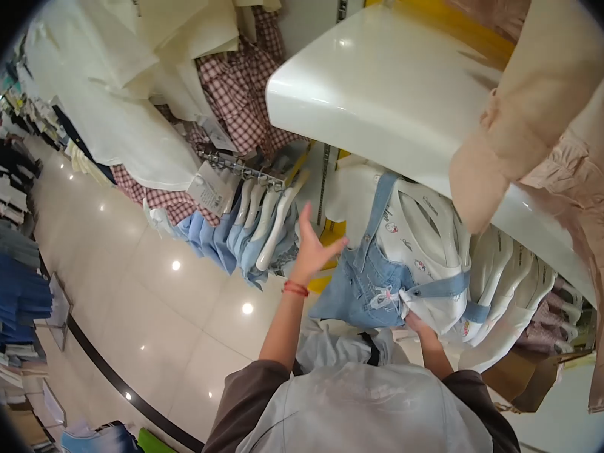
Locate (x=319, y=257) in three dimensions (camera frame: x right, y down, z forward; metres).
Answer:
(0.031, 0.055, 0.411)

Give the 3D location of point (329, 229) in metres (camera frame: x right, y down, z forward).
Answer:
(0.153, 0.014, 1.298)

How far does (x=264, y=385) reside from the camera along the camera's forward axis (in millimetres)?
277

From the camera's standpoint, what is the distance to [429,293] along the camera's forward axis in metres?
0.36

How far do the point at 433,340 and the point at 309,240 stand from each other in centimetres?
34.4

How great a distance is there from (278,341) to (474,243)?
1.264 feet

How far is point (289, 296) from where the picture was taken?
1.329 feet

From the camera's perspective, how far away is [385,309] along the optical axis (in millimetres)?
479

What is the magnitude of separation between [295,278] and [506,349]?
1.461ft

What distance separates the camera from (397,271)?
0.43 meters

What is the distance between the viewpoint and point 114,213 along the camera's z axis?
5.594ft

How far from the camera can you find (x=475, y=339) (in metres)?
0.29

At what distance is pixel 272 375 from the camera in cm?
30.5

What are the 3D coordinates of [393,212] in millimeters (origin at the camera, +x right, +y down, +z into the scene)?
(156, -25, 376)

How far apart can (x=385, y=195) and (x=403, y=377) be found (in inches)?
11.21

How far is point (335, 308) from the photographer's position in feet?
2.23
